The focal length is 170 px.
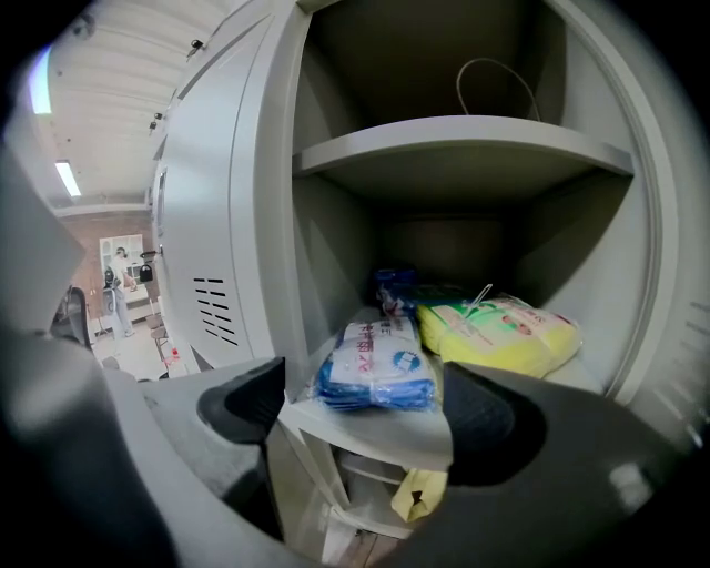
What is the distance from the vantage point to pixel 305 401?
0.119m

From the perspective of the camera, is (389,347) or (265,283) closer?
(265,283)

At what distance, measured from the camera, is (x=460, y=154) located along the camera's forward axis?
10.8 cm

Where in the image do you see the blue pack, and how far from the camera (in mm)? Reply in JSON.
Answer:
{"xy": [376, 366], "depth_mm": 122}

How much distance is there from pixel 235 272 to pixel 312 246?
0.300 feet

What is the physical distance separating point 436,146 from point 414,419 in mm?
200

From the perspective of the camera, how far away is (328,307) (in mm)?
221

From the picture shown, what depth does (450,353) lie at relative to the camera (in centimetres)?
13.0

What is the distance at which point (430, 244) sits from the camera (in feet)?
1.412

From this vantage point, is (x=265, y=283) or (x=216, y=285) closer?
(x=265, y=283)

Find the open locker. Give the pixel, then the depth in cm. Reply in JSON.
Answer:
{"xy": [333, 254], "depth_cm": 22.7}

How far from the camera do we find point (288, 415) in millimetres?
117

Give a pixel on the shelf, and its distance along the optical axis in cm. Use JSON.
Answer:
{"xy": [372, 429], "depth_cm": 9.5}

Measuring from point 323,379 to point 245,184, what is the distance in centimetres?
14.8

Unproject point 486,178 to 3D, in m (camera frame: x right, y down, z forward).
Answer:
(0.149, -0.118, 0.149)

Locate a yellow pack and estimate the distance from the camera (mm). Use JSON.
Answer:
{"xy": [499, 332], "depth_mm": 117}

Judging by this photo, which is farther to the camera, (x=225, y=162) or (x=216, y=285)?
(x=216, y=285)

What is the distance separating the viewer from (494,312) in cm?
14.7

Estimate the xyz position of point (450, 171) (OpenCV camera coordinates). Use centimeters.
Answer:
(9.9, -11.6, 14.8)

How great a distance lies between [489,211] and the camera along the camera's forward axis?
333 mm

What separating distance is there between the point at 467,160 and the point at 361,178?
12.0 centimetres
